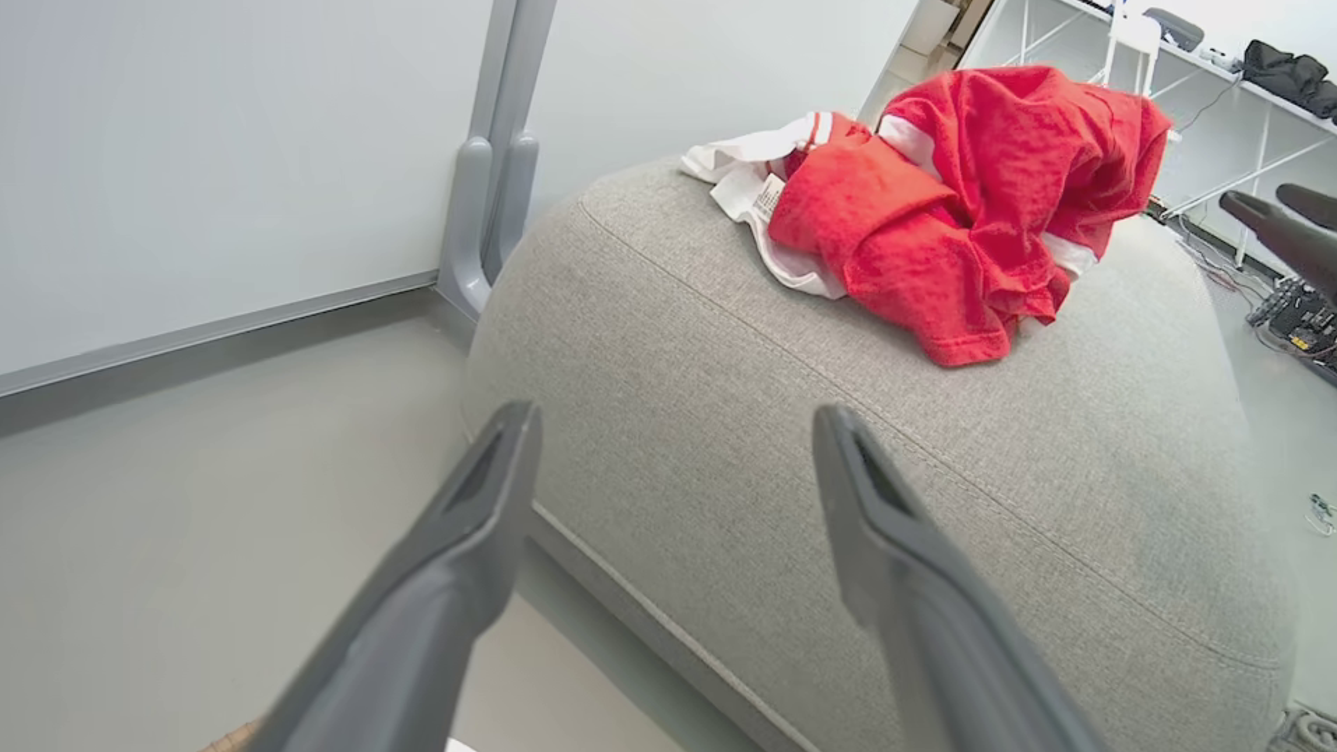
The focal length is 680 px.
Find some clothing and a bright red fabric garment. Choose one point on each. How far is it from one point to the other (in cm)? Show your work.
Clothing: at (1292, 76), depth ≈ 301.1 cm
Bright red fabric garment: at (1051, 146), depth ≈ 37.8 cm
Gap in the image plane ≈ 297.7 cm
Depth gap = 301.1 − 37.8 = 263.3 cm
Straight-line distance = √(gap in the image plane² + depth gap²) = √(297.7² + 263.3²) = 397.4 cm
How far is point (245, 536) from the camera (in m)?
0.539
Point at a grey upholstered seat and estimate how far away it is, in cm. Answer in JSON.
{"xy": [1069, 446], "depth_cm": 39.0}
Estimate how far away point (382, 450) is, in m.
0.654
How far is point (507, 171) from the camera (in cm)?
75.4
